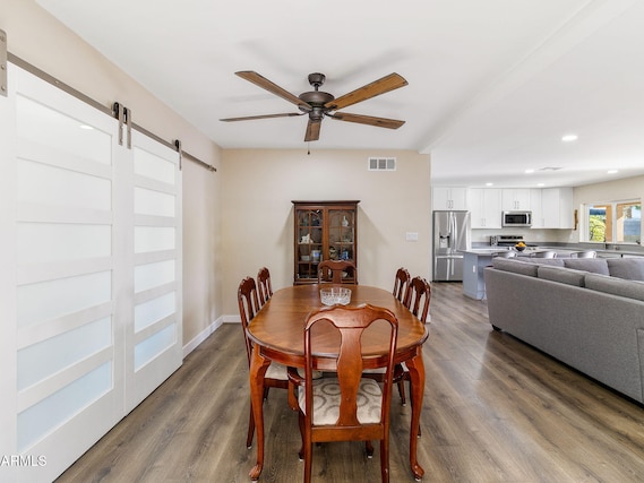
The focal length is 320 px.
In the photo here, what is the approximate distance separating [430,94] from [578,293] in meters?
2.15

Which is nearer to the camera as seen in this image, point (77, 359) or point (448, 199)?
point (77, 359)

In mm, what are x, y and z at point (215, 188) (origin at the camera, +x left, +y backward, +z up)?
(1408, -4309, 707)

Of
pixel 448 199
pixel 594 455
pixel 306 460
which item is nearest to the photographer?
pixel 306 460

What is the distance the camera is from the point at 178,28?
190 centimetres

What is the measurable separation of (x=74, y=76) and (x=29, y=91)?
42 cm

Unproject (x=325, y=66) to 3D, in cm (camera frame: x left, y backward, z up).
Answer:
(-3, -228, 124)

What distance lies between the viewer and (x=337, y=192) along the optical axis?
15.0 feet

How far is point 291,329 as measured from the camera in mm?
1828

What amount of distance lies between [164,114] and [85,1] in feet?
4.34

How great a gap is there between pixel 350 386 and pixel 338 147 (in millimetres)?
3571

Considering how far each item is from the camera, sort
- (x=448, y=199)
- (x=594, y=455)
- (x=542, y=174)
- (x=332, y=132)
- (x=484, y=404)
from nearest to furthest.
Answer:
(x=594, y=455), (x=484, y=404), (x=332, y=132), (x=542, y=174), (x=448, y=199)

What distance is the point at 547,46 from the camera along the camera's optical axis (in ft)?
6.45

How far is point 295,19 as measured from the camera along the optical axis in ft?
5.90

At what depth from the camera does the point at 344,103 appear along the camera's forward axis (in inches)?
85.7

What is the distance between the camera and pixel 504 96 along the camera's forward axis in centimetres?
253

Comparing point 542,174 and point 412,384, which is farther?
point 542,174

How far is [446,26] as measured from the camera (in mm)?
1834

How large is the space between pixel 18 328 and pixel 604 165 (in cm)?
733

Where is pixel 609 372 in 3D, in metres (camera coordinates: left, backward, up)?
(-2.24, -2.48, -1.02)

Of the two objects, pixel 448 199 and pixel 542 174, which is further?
pixel 448 199

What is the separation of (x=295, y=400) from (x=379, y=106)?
255 centimetres

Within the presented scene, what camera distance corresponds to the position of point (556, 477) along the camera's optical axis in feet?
5.46
